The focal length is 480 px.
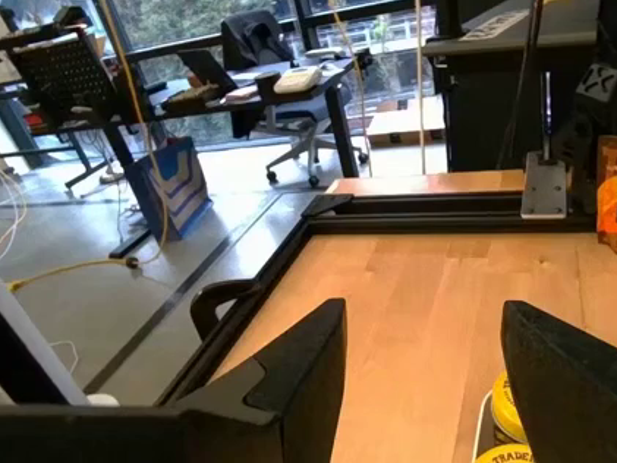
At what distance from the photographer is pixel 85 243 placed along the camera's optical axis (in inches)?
125.07

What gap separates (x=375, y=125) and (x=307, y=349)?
3.34 meters

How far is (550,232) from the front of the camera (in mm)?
519

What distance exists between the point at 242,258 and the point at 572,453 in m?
2.45

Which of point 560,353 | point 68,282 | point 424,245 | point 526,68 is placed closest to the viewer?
point 560,353

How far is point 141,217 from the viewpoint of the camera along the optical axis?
10.707 ft

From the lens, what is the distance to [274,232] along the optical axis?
264.7cm

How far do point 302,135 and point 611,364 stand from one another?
312.5cm

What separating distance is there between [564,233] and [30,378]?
1.53m

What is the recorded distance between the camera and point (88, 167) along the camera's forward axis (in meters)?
4.17

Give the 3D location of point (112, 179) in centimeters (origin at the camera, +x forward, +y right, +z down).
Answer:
(399.1, -154.4, -41.2)

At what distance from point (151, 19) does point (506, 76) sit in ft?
10.96

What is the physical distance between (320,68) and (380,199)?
1.48 meters

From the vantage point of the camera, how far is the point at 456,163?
221.0cm

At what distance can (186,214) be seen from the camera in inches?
116.63

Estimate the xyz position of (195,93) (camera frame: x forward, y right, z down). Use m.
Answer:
(2.176, -0.489, -0.611)

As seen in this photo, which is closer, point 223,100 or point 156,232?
point 223,100

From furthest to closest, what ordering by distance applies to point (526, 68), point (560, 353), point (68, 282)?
point (68, 282)
point (526, 68)
point (560, 353)

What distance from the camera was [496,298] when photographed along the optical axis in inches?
17.91

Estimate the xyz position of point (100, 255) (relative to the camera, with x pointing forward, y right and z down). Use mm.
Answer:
(2970, -1218, 145)

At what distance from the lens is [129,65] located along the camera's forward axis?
2156 millimetres

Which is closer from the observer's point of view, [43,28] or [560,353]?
[560,353]

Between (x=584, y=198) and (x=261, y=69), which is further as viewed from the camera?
(x=261, y=69)
